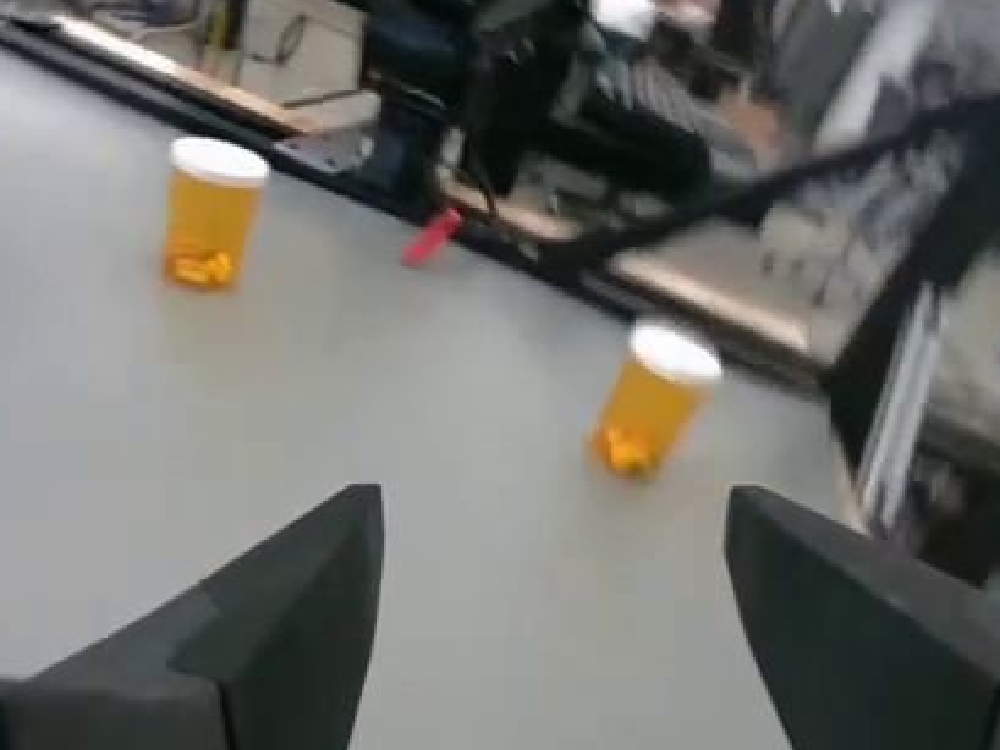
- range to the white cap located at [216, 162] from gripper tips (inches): 12.9
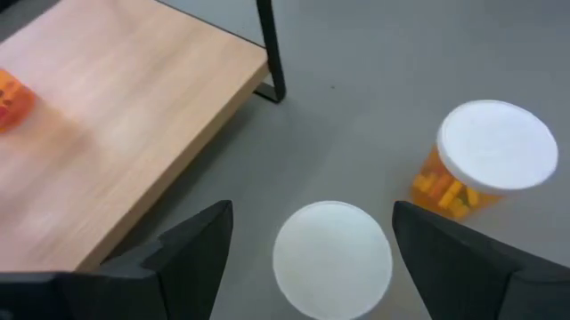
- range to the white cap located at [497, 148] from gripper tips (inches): 3.1
